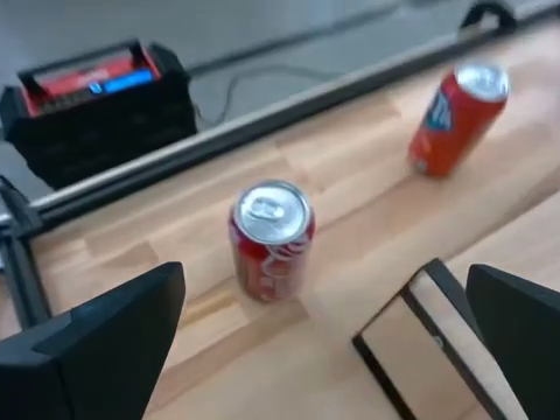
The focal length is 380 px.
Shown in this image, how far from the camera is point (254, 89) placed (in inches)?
68.64

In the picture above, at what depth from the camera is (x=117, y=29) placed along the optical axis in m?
1.937

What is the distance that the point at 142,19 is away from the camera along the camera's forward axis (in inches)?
78.01

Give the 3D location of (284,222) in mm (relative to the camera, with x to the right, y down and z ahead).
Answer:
(3, 9, 263)

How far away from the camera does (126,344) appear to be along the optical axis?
7.7cm

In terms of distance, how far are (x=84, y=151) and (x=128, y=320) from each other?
4.453ft

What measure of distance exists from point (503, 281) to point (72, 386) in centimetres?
9.3

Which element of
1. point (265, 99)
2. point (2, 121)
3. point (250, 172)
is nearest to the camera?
point (250, 172)

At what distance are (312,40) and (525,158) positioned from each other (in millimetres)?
1675

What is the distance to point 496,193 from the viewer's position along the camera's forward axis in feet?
1.394

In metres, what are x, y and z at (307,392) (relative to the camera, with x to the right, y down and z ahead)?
(0.024, 0.158, 0.323)

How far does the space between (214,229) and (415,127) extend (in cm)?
28.0

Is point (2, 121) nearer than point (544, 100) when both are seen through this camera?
No

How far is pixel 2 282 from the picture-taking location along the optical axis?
14.19 inches

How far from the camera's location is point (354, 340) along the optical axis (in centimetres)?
34.5

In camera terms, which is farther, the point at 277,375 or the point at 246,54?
the point at 246,54

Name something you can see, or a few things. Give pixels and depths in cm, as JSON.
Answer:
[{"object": "Coca-Cola can", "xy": [272, 238], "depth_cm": 25.8}]

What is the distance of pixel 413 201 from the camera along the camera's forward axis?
1.373 feet
